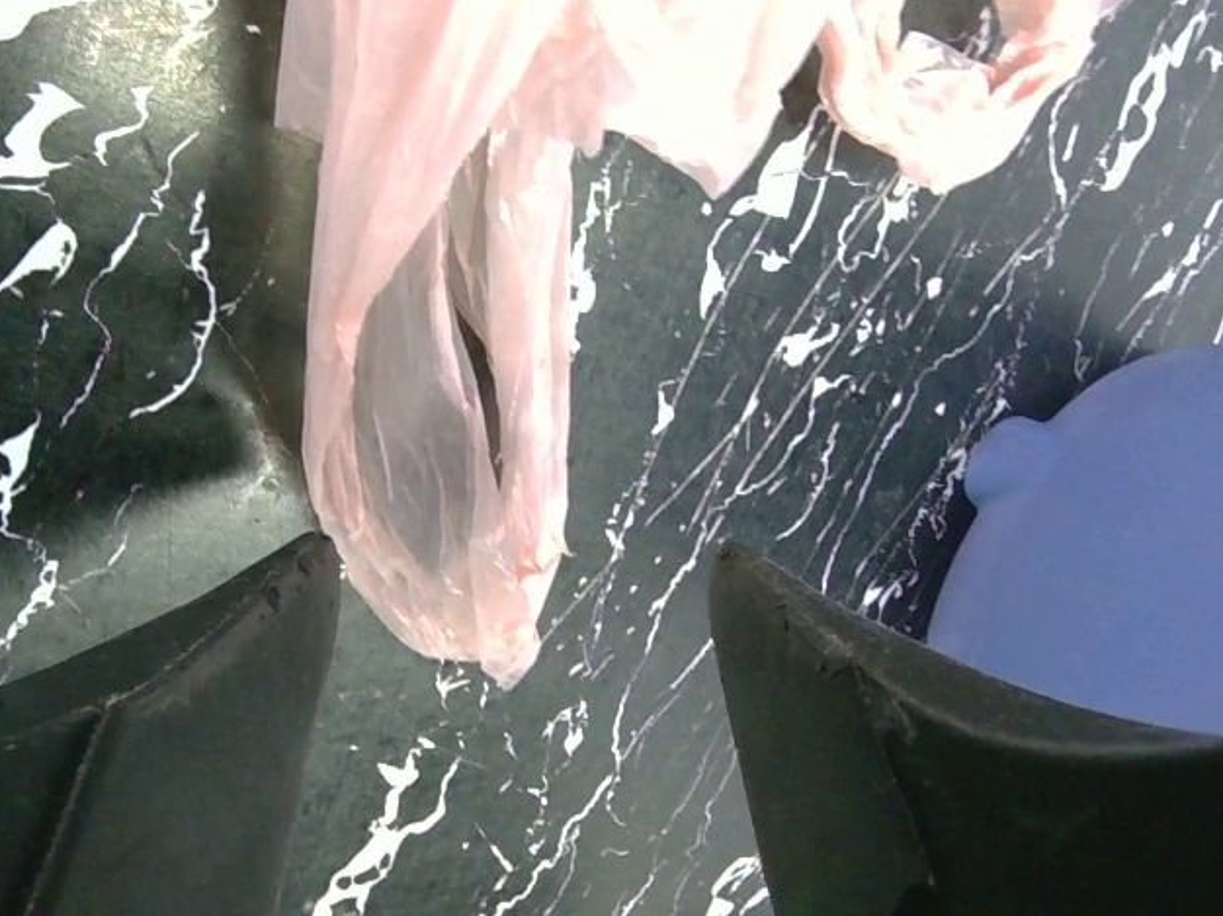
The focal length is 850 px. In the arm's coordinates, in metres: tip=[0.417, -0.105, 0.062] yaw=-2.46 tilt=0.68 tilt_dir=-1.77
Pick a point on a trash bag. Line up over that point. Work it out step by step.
Trash bag: at (454, 77)
Going straight down, the gripper lands at: (450, 491)
Gap right in the picture ≈ -0.008 m
Gap up in the picture ≈ 0.077 m
Picture right, in the arm's axes = (cos(yaw), sin(yaw)) = (cos(-2.46), sin(-2.46)) = (-0.777, -0.630)
Picture up, in the arm's axes = (-sin(yaw), cos(yaw)) = (0.630, -0.777)
Move = gap right × picture right + gap up × picture up = -0.008 × (-0.777, -0.630) + 0.077 × (0.630, -0.777) = (0.055, -0.055) m
Target = tip + move = (0.417, -0.105) + (0.055, -0.055) = (0.472, -0.160) m
Length of the move = √(0.055² + (-0.055)²) = 0.078 m
Lined up already (within 0.02 m)? 0.078 ≥ 0.02, so no
